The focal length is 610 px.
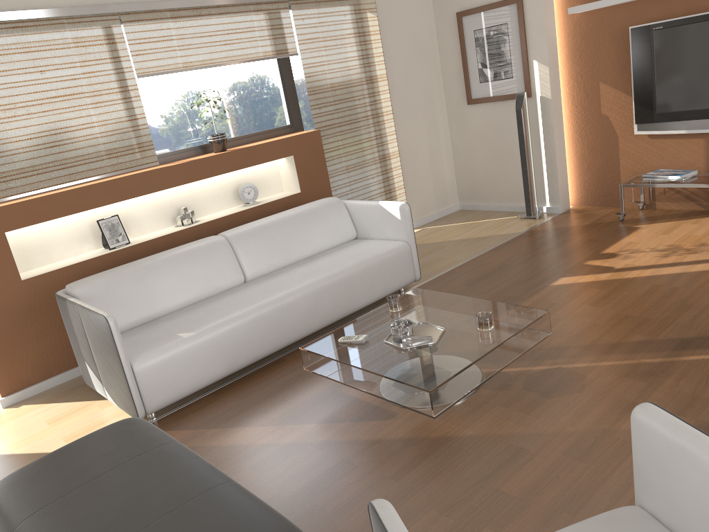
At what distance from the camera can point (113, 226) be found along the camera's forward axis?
14.2ft

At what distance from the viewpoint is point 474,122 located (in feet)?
20.5

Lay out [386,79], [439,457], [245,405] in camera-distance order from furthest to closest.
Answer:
[386,79], [245,405], [439,457]

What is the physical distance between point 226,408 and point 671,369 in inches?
88.2

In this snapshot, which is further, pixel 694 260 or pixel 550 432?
pixel 694 260

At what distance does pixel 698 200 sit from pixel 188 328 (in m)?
3.96

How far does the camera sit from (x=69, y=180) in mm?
4064

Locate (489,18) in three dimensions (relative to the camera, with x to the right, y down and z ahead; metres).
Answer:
(1.27, -2.32, 5.75)

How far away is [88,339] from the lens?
3.42 m

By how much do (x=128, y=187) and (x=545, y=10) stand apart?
382 cm

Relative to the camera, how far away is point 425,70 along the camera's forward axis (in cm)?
621

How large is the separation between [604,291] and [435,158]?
2.94 metres

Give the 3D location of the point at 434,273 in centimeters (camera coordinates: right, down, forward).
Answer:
(63, 6, 482)

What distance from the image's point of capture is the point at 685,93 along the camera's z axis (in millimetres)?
4876

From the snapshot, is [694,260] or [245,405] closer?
[245,405]

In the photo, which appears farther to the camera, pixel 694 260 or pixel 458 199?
pixel 458 199

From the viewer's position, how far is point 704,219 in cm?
489

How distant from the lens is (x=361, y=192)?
228 inches

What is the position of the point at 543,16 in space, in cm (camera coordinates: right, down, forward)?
(165, -218, 536)

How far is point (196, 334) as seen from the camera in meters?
3.40

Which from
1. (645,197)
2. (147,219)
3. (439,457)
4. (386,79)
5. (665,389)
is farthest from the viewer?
(386,79)

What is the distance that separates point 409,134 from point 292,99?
1.32m

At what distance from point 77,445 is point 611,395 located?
2310 millimetres
